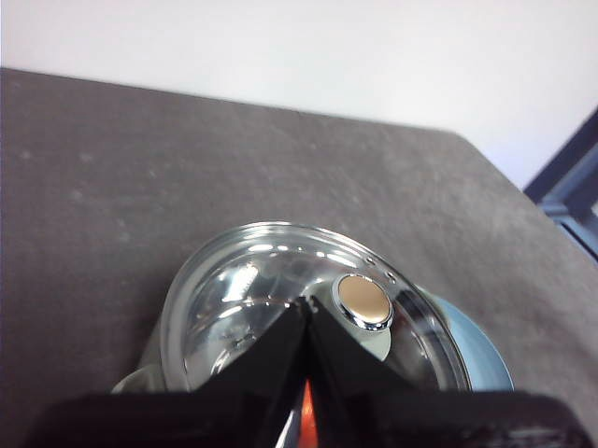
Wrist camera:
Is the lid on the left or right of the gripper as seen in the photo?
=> left
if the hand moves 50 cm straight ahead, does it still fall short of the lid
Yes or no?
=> no
